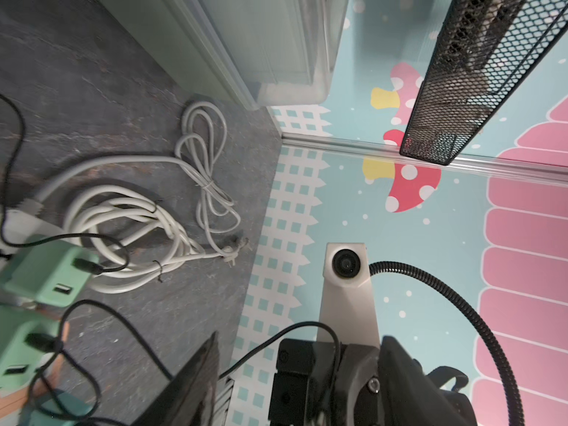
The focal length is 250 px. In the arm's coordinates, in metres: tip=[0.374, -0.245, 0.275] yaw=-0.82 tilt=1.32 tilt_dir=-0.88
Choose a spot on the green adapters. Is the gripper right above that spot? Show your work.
Green adapters: pixel (47, 272)
Going straight down, the gripper lands: left of the image
Gap right in the image ≈ 0.027 m
Gap up in the image ≈ -0.027 m
Image right, in the arm's axes = (cos(yaw), sin(yaw)) = (cos(-0.82), sin(-0.82)) = (0.682, -0.731)
Image up, in the arm's axes = (-sin(yaw), cos(yaw)) = (0.731, 0.682)
Move = gap right * image right + gap up * image up = 0.027 * (0.682, -0.731) + (-0.027) * (0.731, 0.682) = (-0.001, -0.038) m
New position = tip + move = (0.374, -0.245) + (-0.001, -0.038) = (0.373, -0.283) m
Length of the move = sqrt((-0.001)^2 + (-0.038)^2) = 0.038 m
Lined up (within 0.02 m)? 0.038 >= 0.02, so no
